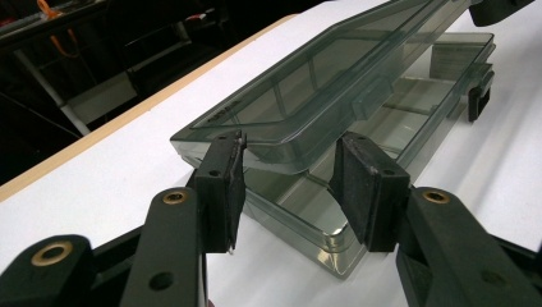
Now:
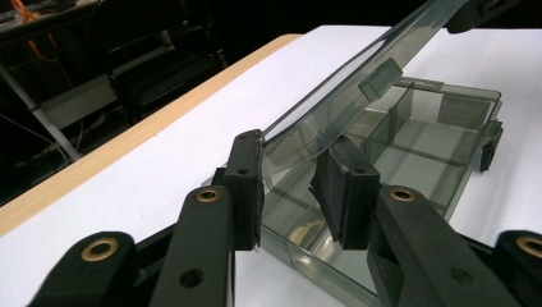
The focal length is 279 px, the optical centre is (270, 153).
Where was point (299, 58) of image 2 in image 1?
[297, 32]
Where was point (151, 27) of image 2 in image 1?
[164, 20]
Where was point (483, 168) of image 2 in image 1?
[472, 117]
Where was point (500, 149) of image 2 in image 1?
[496, 99]
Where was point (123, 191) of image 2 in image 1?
[112, 159]
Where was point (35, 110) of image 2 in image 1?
[62, 106]
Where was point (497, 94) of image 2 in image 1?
[489, 35]
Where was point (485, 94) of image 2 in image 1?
[477, 38]
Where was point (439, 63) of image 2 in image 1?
hidden
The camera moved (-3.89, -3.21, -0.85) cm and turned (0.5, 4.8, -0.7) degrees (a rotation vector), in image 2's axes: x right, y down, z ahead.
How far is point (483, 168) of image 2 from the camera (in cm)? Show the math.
Same point in image 1: (472, 117)
Lens distortion: small
Without the rotation = (472, 117) rotated by (-0.5, -4.8, 0.7) degrees = (439, 124)
Disparity in x = 439 − 483 = -44 px
Pixels from centre = 439 − 270 = 169 px
Depth = (focal length × move right − pixels from centre × move ahead) / disparity = (279 × (-3.89) − 169 × (-0.85)) / (-44) = (-1085.31 − (-143.65)) / (-44) = -941.66 / (-44) = 21.4 cm
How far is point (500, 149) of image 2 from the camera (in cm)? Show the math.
Same point in image 1: (496, 99)
Lens distortion: small
Without the rotation = (496, 99) rotated by (-0.5, -4.8, 0.7) degrees = (460, 107)
Disparity in y = 107 − 149 = -42 px
Pixels from centre = 107 − 153 = -46 px
Depth = (focal length × move down − pixels from centre × move ahead) / disparity = (279 × (-3.21) − (-46) × (-0.85)) / (-42) = (-895.59 − 39.1) / (-42) = -934.69 / (-42) = 22.3 cm
